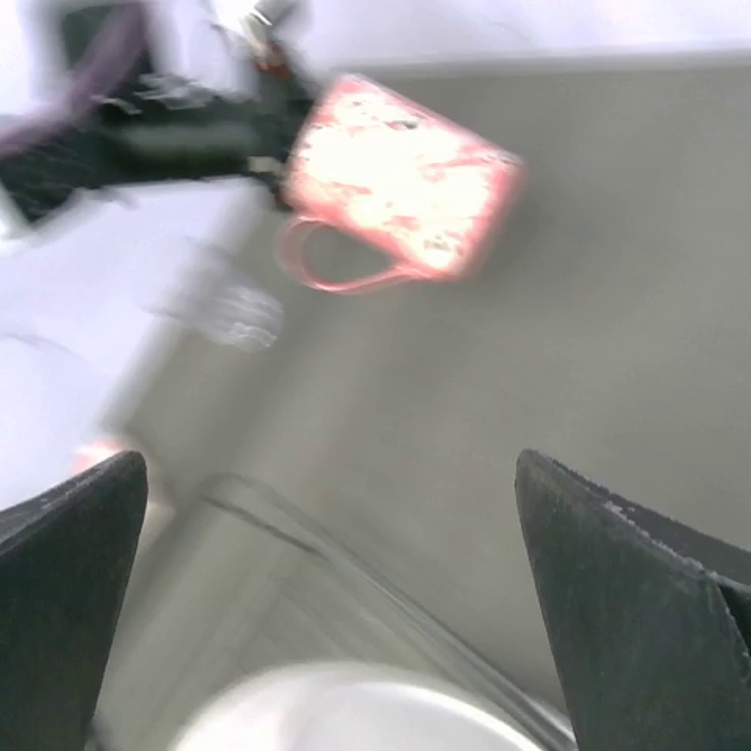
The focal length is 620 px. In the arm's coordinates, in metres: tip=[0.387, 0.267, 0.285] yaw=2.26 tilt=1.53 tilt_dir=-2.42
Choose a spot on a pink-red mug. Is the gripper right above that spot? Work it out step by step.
Pink-red mug: pixel (387, 172)
Spot straight below the gripper: (622, 664)
Offset right in the image: about -0.022 m
Offset up in the image: about 0.237 m
Image right, in the arm's axes = (cos(yaw), sin(yaw)) = (cos(2.26), sin(2.26)) = (-0.636, 0.772)
Image up, in the arm's axes = (-sin(yaw), cos(yaw)) = (-0.772, -0.636)
Move = offset right * image right + offset up * image up = -0.022 * (-0.636, 0.772) + 0.237 * (-0.772, -0.636) = (-0.169, -0.168) m
Target = tip + move = (0.387, 0.267) + (-0.169, -0.168) = (0.218, 0.099) m
Distance to move = sqrt((-0.169)^2 + (-0.168)^2) = 0.238 m
Lined up (within 0.02 m)? 0.238 >= 0.02, so no
